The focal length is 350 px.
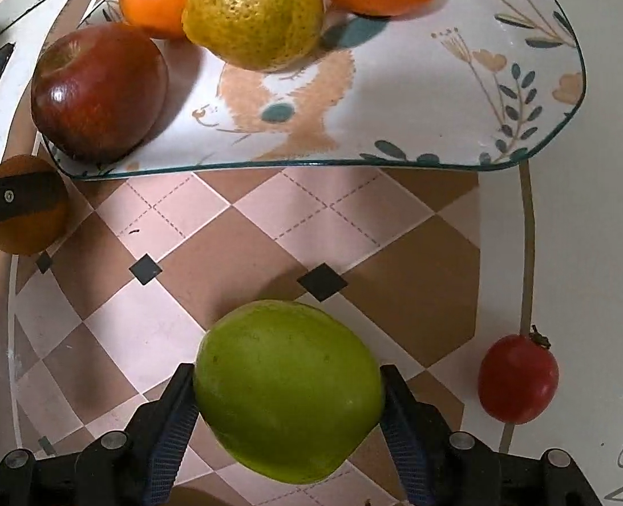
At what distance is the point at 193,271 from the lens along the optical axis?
0.147 meters

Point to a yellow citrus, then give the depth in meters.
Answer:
(253,7), 0.098 meters

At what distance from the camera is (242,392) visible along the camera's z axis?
8.4 centimetres

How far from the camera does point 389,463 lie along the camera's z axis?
0.121 metres

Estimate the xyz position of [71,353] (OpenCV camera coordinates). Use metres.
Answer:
(-0.131, 0.053, 0.154)

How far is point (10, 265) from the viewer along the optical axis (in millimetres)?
174

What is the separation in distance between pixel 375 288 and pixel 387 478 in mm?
78

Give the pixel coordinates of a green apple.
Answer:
[289,389]

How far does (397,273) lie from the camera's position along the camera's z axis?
0.431ft

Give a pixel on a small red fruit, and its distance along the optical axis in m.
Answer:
(517, 378), 0.097 m

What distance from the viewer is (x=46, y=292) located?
0.163m

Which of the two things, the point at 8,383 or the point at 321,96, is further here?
the point at 8,383

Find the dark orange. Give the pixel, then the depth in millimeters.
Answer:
(29, 235), 133 millimeters

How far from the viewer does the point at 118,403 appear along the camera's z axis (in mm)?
145

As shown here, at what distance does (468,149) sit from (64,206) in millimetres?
187

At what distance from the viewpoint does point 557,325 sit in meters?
0.116

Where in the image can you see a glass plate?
(489, 81)

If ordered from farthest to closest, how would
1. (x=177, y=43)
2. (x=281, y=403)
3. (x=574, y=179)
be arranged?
(x=177, y=43) → (x=574, y=179) → (x=281, y=403)

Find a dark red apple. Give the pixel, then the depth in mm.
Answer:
(98,93), 106 mm

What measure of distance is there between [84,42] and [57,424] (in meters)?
0.204

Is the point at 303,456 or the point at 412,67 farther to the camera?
the point at 412,67

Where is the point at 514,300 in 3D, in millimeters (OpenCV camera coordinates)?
(80, 17, 121)

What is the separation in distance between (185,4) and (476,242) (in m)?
0.147
